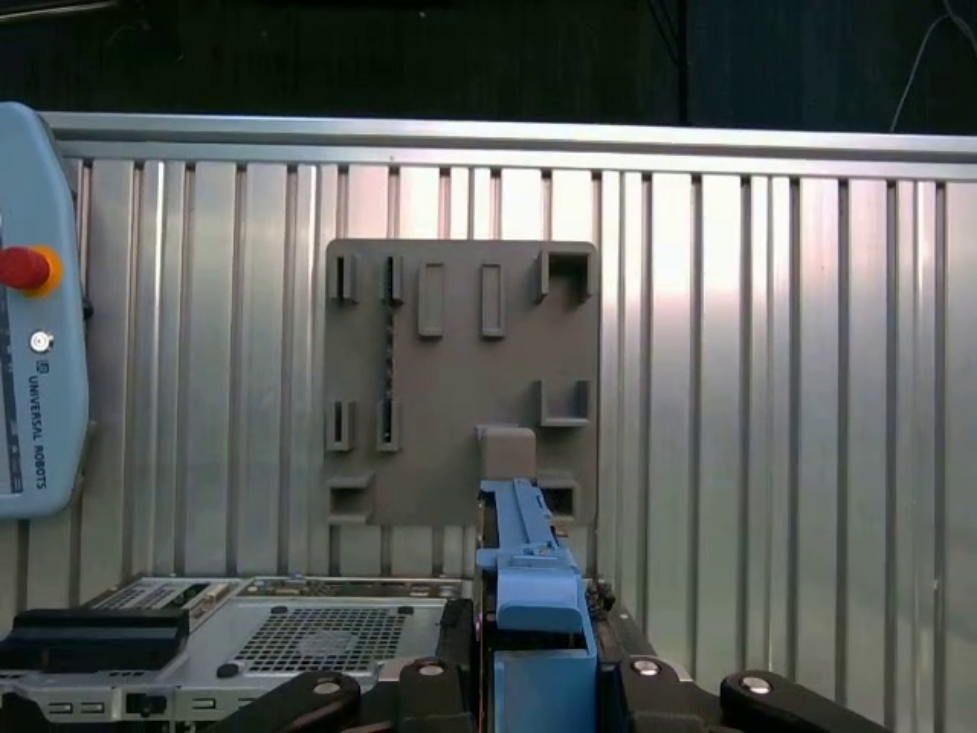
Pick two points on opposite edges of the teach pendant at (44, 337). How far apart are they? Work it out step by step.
Physical size ~ 27.9 cm
Endpoints: (44, 122), (44, 515)
Apparent size = 515 - 122 = 393 px
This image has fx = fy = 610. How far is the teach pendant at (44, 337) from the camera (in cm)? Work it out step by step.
Distance = focal length * physical size / apparent size = 610 * 27.9 / 393 = 43.3 cm
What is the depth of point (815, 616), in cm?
47.0
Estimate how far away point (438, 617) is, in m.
0.38
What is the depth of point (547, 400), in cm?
45.6
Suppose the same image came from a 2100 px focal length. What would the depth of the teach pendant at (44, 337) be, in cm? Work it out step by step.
Distance = focal length * physical size / apparent size = 2100 * 27.9 / 393 = 149.1 cm
